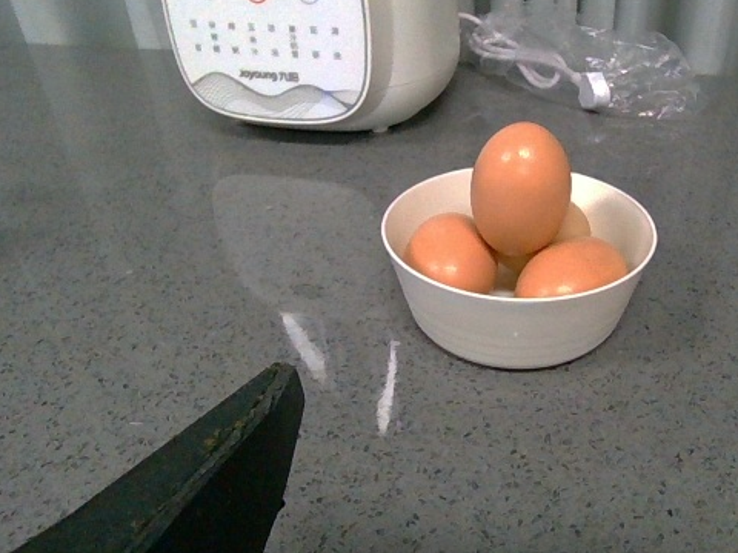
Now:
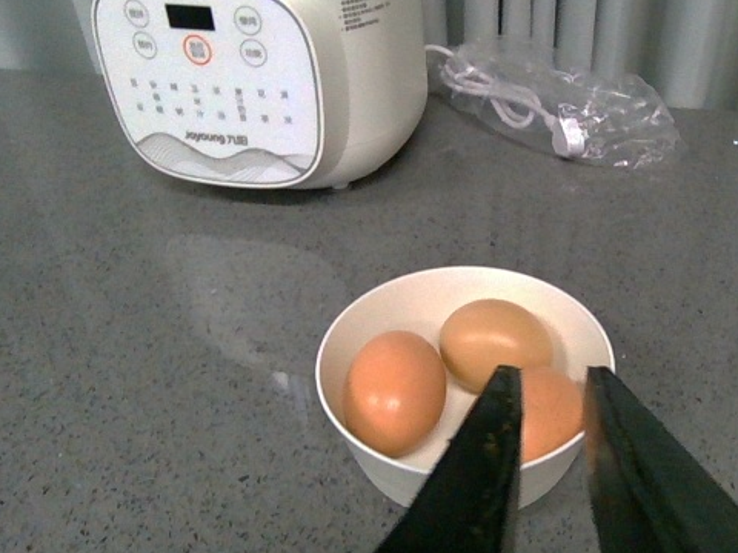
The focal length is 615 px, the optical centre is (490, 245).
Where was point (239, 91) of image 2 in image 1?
[292, 28]
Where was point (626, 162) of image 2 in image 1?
[650, 112]
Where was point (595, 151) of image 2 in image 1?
[621, 100]
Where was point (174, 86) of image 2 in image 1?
[232, 25]
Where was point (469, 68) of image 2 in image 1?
[497, 35]
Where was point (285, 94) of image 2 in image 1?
[335, 30]
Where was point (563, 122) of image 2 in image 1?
[589, 75]
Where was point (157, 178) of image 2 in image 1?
[208, 124]
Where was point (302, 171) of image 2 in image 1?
[348, 106]
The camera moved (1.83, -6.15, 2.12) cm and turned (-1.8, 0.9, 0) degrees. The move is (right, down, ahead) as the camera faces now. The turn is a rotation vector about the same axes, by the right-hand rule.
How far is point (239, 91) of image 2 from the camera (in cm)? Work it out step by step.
Match in image 1: (292, 28)
Lens distortion: small
Corrected for the turn = (292, 28) rotated by (1.8, -0.9, 0) degrees = (279, 5)
Parallax in y = 5 - 91 = -86 px
Pixels from centre = 5 - 245 = -240 px
Depth = (focal length * move down - pixels from centre * move ahead) / parallax = (615 * (-6.15) - (-240) * 2.12) / (-86) = (-3782.25 - (-508.8)) / (-86) = -3273.45 / (-86) = 38.1 cm
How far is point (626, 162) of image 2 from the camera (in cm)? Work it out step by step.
Match in image 1: (650, 112)
Lens distortion: small
Corrected for the turn = (650, 112) rotated by (1.8, -0.9, 0) degrees = (641, 92)
Parallax in y = 92 - 162 = -70 px
Pixels from centre = 92 - 245 = -153 px
Depth = (focal length * move down - pixels from centre * move ahead) / parallax = (615 * (-6.15) - (-153) * 2.12) / (-70) = (-3782.25 - (-324.36)) / (-70) = -3457.89 / (-70) = 49.4 cm
